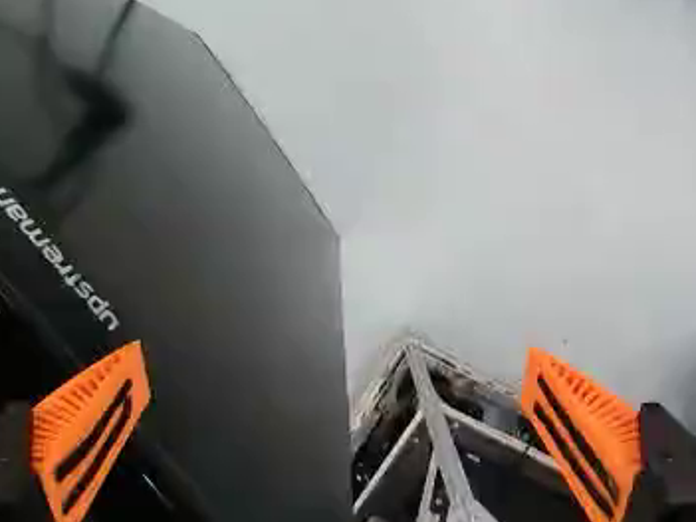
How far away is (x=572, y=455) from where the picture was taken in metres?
0.148

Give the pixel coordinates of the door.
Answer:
(240, 278)

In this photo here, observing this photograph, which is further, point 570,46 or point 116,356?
point 570,46

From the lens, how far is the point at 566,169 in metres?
0.935

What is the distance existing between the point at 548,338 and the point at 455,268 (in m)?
0.263

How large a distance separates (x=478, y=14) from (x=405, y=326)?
0.612m

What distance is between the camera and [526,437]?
0.984m

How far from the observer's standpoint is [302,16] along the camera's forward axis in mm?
843

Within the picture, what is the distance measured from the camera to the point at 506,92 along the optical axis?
89.1 centimetres

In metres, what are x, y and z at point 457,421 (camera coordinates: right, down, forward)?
(0.164, 0.242, 0.722)

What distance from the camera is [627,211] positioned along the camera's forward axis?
963 millimetres

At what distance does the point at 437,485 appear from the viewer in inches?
23.60

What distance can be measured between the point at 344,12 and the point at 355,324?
1.973 feet

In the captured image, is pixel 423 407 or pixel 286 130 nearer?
pixel 423 407

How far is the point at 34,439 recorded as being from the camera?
0.123 m

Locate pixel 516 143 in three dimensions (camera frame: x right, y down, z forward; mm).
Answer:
(323, -225, 918)

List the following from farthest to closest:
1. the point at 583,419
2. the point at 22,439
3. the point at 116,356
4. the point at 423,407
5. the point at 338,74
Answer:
the point at 338,74
the point at 423,407
the point at 116,356
the point at 583,419
the point at 22,439

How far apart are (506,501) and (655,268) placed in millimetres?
610
